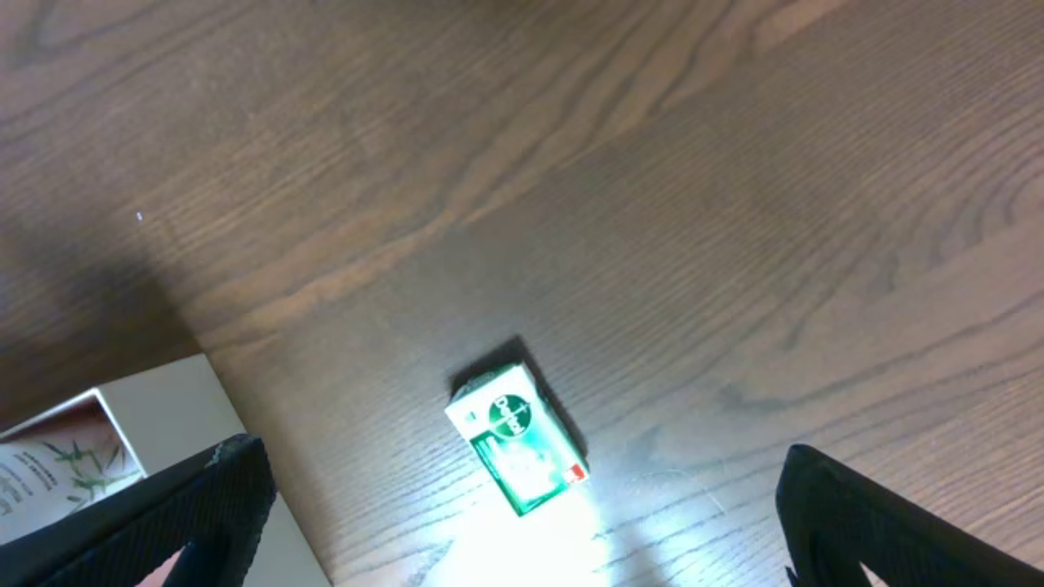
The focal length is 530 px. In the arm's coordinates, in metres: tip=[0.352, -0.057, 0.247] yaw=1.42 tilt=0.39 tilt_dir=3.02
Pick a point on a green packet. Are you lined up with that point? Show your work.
Green packet: pixel (506, 421)
Where the gripper would land: (524, 329)
Gap right in the image ≈ -0.011 m
Gap up in the image ≈ -0.054 m
Image right, in the arm's axes = (cos(yaw), sin(yaw)) = (cos(1.42), sin(1.42)) = (0.150, 0.989)
Image up, in the arm's axes = (-sin(yaw), cos(yaw)) = (-0.989, 0.150)
Move = gap right × image right + gap up × image up = -0.011 × (0.150, 0.989) + (-0.054) × (-0.989, 0.150) = (0.052, -0.019) m
Target = tip + move = (0.352, -0.057) + (0.052, -0.019) = (0.404, -0.076) m
Length of the move = √(0.052² + (-0.019)²) = 0.055 m
Lined up (within 0.02 m)? 0.055 ≥ 0.02, so no
